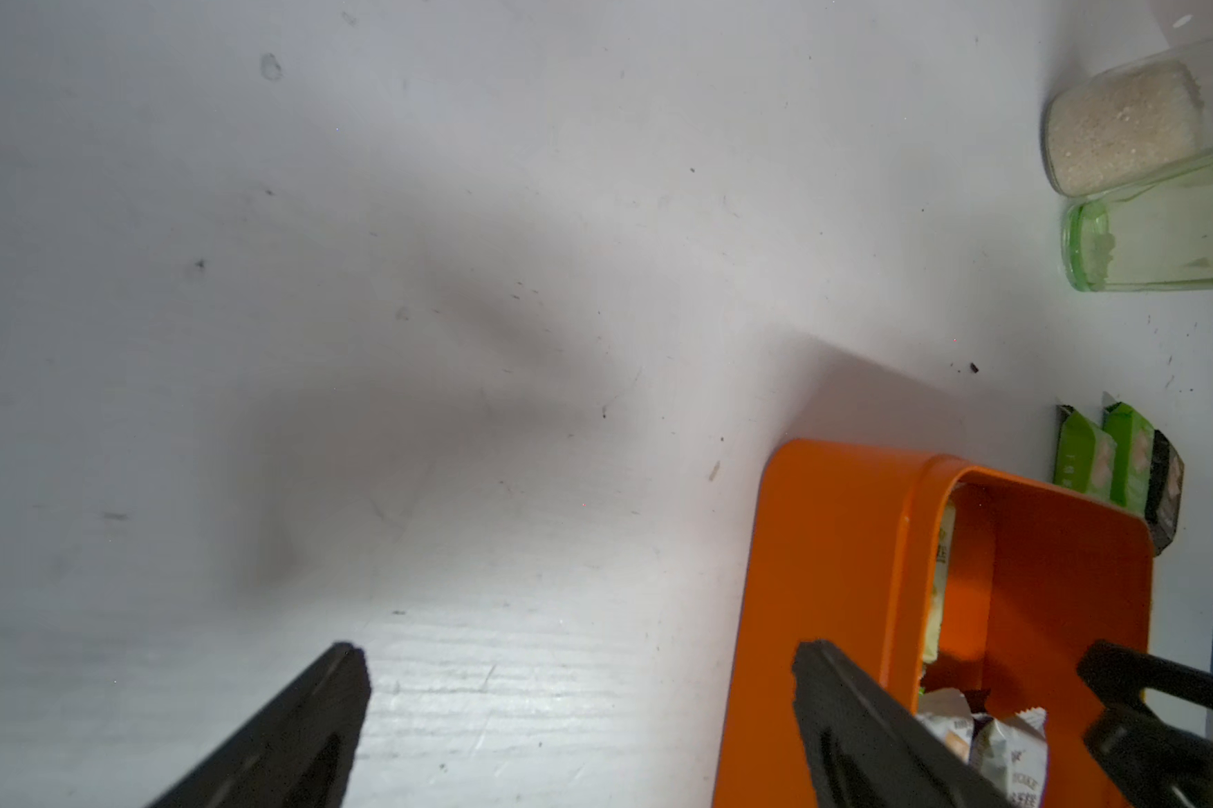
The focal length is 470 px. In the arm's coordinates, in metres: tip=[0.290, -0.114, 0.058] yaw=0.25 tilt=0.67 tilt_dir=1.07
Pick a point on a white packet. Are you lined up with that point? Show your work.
White packet: pixel (1008, 760)
Where the gripper would land, going straight down: (509, 582)
Gap right in the image ≈ 0.213 m
Gap up in the image ≈ -0.099 m
Image right, in the arm's axes = (cos(yaw), sin(yaw)) = (cos(0.25), sin(0.25)) = (0.969, 0.247)
Image up, in the arm's axes = (-sin(yaw), cos(yaw)) = (-0.247, 0.969)
Move = gap right × image right + gap up × image up = 0.213 × (0.969, 0.247) + (-0.099) × (-0.247, 0.969) = (0.231, -0.043) m
New position = tip + move = (0.290, -0.114) + (0.231, -0.043) = (0.521, -0.157) m
Length of the move = √(0.231² + (-0.043)²) = 0.235 m
Lined up (within 0.02 m)? 0.235 ≥ 0.02, so no
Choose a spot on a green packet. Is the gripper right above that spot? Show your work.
Green packet: pixel (1086, 446)
Where the gripper would land, going straight down: (509, 582)
Gap right in the image ≈ 0.366 m
Gap up in the image ≈ 0.020 m
Image right, in the arm's axes = (cos(yaw), sin(yaw)) = (cos(0.25), sin(0.25)) = (0.969, 0.247)
Image up, in the arm's axes = (-sin(yaw), cos(yaw)) = (-0.247, 0.969)
Move = gap right × image right + gap up × image up = 0.366 × (0.969, 0.247) + 0.020 × (-0.247, 0.969) = (0.350, 0.110) m
New position = tip + move = (0.290, -0.114) + (0.350, 0.110) = (0.640, -0.004) m
Length of the move = √(0.350² + 0.110²) = 0.367 m
Lined up (within 0.02 m)? 0.367 ≥ 0.02, so no
